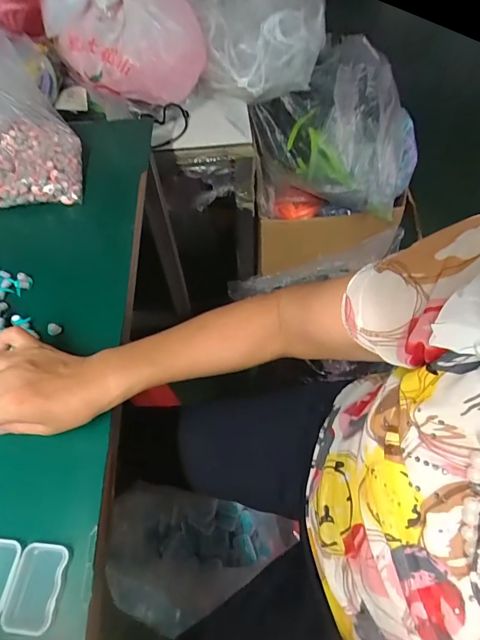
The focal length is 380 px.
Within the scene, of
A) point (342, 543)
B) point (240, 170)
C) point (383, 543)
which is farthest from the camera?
point (240, 170)

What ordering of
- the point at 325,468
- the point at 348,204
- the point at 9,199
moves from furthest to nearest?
the point at 348,204, the point at 9,199, the point at 325,468

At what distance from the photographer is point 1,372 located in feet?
1.075

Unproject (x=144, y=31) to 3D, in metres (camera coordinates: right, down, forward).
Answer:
(-0.162, -0.490, 0.643)

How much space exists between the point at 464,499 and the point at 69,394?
1.003ft

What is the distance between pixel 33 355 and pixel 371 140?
2.729 feet

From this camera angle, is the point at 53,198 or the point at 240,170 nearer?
the point at 53,198

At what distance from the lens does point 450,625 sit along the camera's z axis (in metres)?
0.241

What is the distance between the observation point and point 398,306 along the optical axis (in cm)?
27.3

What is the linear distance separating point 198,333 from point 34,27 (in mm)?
682

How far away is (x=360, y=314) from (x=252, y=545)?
2.119ft

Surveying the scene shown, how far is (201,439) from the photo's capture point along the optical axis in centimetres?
55.2

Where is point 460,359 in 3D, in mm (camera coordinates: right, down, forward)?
(135, 24, 232)

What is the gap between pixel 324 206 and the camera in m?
0.971

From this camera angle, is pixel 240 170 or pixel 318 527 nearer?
pixel 318 527

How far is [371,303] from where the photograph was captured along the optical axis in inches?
11.46

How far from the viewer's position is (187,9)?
60.7cm

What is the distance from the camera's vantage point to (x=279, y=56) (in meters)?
0.784

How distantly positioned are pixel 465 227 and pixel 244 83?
0.740 metres

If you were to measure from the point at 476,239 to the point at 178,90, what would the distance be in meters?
0.781

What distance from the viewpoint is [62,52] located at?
68.6cm

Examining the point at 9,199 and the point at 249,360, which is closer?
the point at 249,360

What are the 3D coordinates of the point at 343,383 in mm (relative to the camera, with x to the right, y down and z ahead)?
(140, 86, 512)
